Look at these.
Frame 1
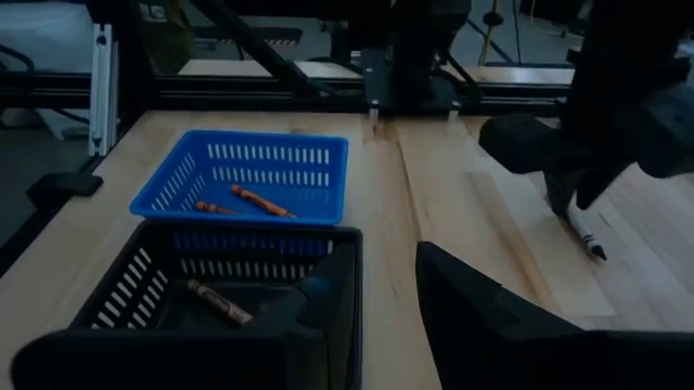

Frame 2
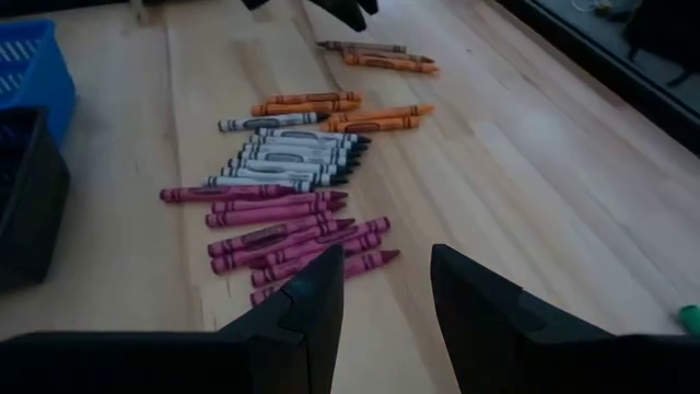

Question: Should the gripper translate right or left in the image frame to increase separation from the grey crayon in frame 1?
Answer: left

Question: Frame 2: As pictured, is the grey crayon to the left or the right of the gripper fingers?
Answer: left

